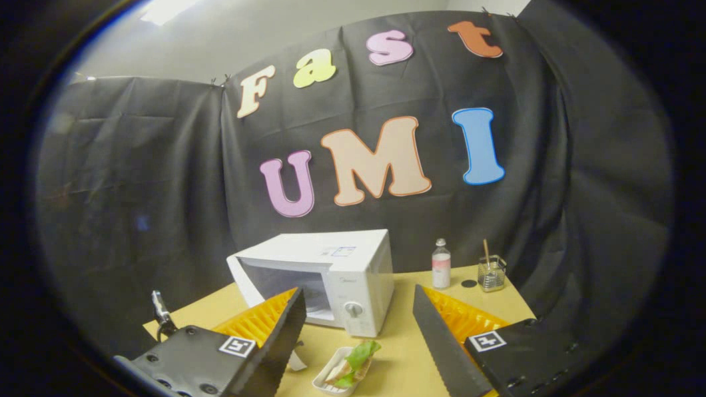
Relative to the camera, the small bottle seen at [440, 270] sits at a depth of 58 centimeters.
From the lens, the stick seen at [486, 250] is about 56 centimeters away.
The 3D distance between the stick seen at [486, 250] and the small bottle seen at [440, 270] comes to 17 centimeters.
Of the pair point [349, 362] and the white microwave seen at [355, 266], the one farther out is the white microwave seen at [355, 266].
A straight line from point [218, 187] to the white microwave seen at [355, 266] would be 98 centimeters long.
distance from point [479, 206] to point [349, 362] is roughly 65 centimeters
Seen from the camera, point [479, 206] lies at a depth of 64 centimeters.
